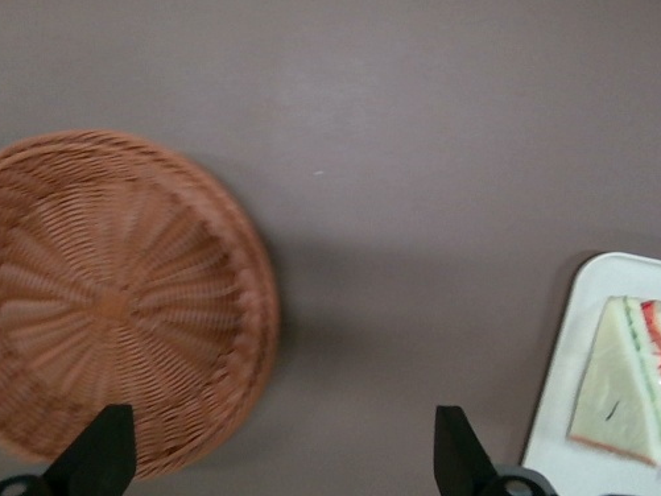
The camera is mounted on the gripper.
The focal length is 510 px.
Q: Where in the image do you see the sandwich, and how far from the camera (in millimeters)?
A: [639, 381], 473 mm
Q: How far into the scene is the reddish-brown wicker basket at [100, 296], counting from the camera (millimeters)?
A: 455
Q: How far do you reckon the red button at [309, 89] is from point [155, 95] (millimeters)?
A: no red button in view
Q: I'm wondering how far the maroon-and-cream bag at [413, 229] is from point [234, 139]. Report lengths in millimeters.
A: no maroon-and-cream bag in view
Q: Check whether the distance from the camera to point [626, 190] is below 300 mm.
A: nope
Q: how far away is point [542, 133] from the camera in this shot
Report lengths in millimeters.
A: 443
